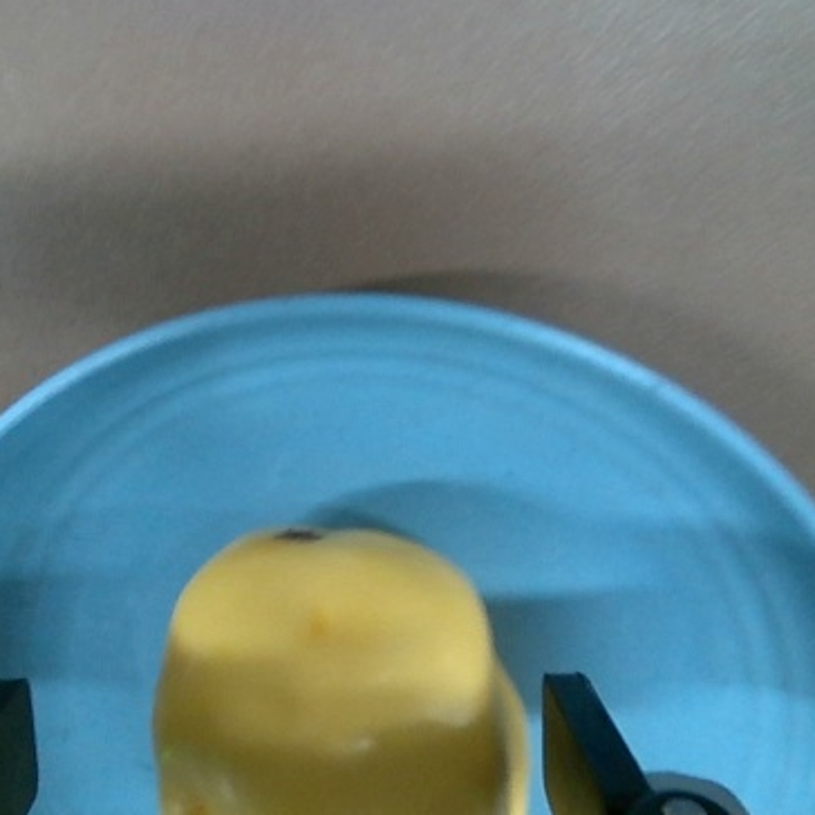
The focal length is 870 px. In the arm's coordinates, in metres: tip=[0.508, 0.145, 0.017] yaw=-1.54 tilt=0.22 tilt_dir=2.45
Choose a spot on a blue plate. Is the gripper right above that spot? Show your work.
Blue plate: pixel (643, 551)
Where the gripper would land: (291, 704)
Offset right in the picture ≈ 0.065 m
Offset up in the picture ≈ 0.028 m
Picture right, in the arm's axes = (cos(yaw), sin(yaw)) = (cos(-1.54), sin(-1.54)) = (0.031, -1.000)
Picture up, in the arm's axes = (-sin(yaw), cos(yaw)) = (1.000, 0.031)
Move = offset right × picture right + offset up × picture up = 0.065 × (0.031, -1.000) + 0.028 × (1.000, 0.031) = (0.030, -0.064) m
Goal = tip + move = (0.508, 0.145) + (0.030, -0.064) = (0.538, 0.081) m
Distance to move = √(0.030² + (-0.064)²) = 0.071 m
Lined up (within 0.02 m)? 0.071 ≥ 0.02, so no
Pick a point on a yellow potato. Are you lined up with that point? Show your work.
Yellow potato: pixel (339, 726)
Where the gripper would land: (291, 704)
Offset right in the picture ≈ 0.012 m
Offset up in the picture ≈ 0.013 m (measured in the arm's xy plane; from this camera angle, the point appears below the landing spot)
Picture right, in the arm's axes = (cos(yaw), sin(yaw)) = (cos(-1.54), sin(-1.54)) = (0.031, -1.000)
Picture up, in the arm's axes = (-sin(yaw), cos(yaw)) = (1.000, 0.031)
Move = offset right × picture right + offset up × picture up = 0.012 × (0.031, -1.000) + 0.013 × (1.000, 0.031) = (0.013, -0.012) m
Goal = tip + move = (0.508, 0.145) + (0.013, -0.012) = (0.521, 0.133) m
Distance to move = √(0.013² + (-0.012)²) = 0.018 m
Lined up (within 0.02 m)? 0.018 < 0.02, so yes
